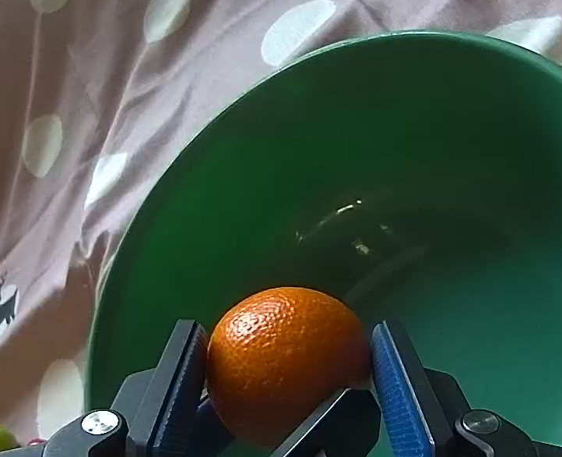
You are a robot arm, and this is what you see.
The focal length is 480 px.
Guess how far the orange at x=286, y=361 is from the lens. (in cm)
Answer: 11.0cm
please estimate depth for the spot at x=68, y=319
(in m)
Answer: 0.322m
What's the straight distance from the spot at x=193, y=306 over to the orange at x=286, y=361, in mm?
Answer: 115mm
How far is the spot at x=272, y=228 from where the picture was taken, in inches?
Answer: 9.0in
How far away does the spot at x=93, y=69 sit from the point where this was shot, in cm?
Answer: 46.3cm
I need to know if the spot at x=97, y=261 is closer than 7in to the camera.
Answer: no
